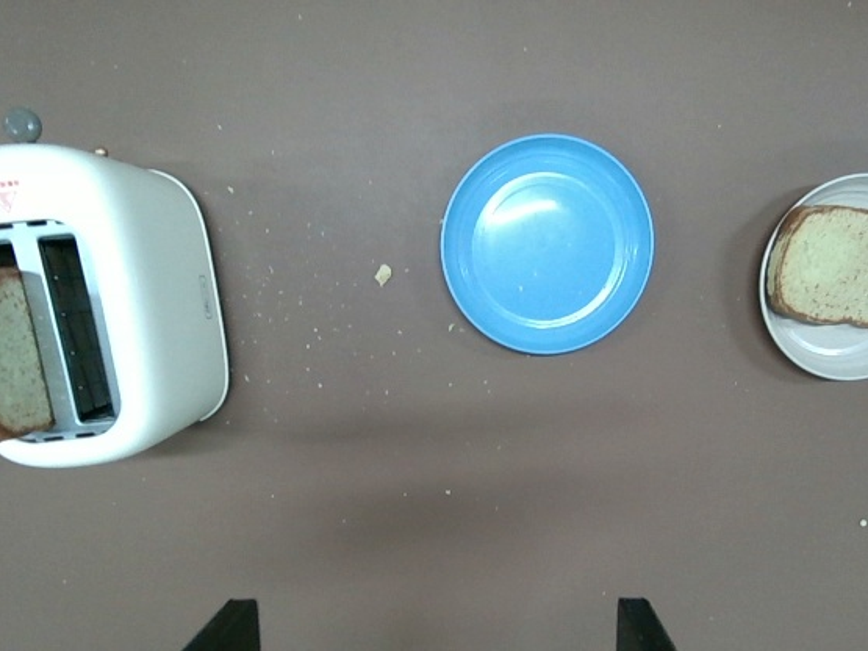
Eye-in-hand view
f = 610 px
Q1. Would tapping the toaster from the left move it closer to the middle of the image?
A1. Yes.

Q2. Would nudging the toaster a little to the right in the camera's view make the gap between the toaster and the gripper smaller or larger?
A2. Smaller.

